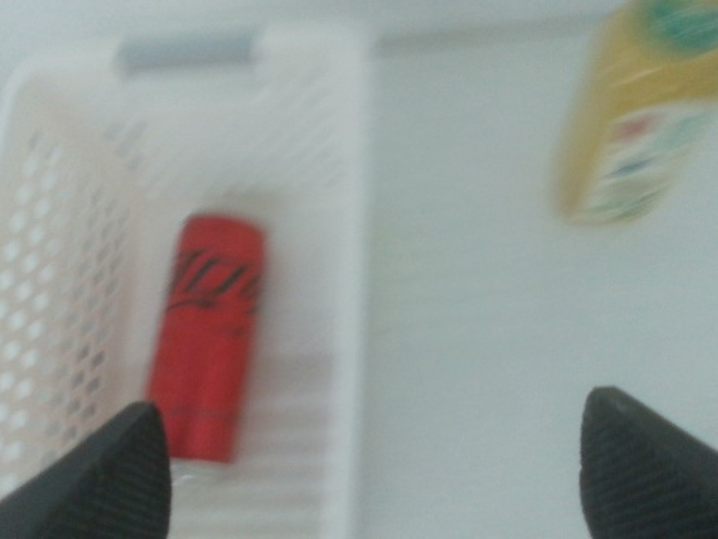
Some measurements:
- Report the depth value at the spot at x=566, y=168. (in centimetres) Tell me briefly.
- From the lens, the spot at x=566, y=168 is about 42.2 cm away.
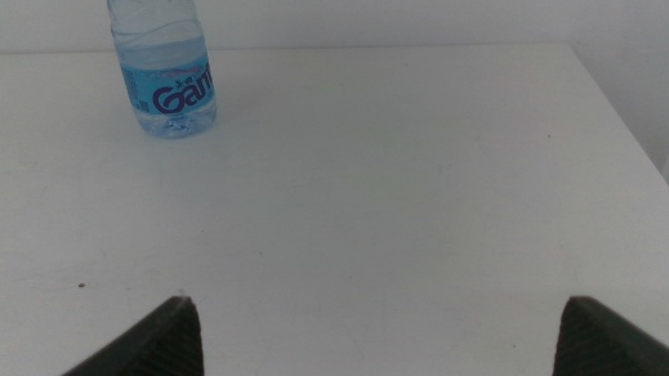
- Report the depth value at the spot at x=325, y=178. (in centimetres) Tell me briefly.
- From the lens, the spot at x=325, y=178 is about 41.8 cm away.
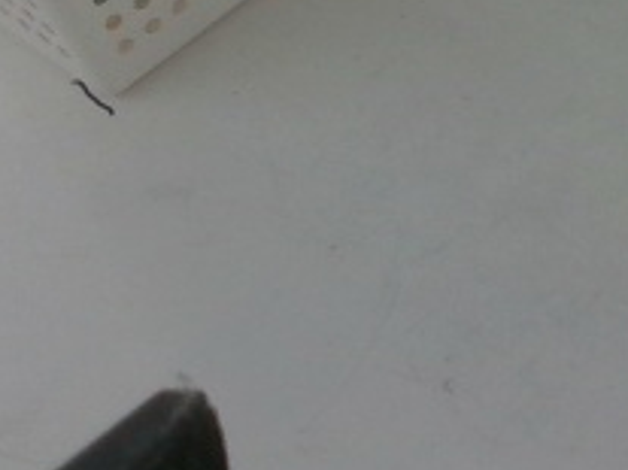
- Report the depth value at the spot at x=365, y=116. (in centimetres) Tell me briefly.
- From the lens, the spot at x=365, y=116 is about 61.3 cm away.
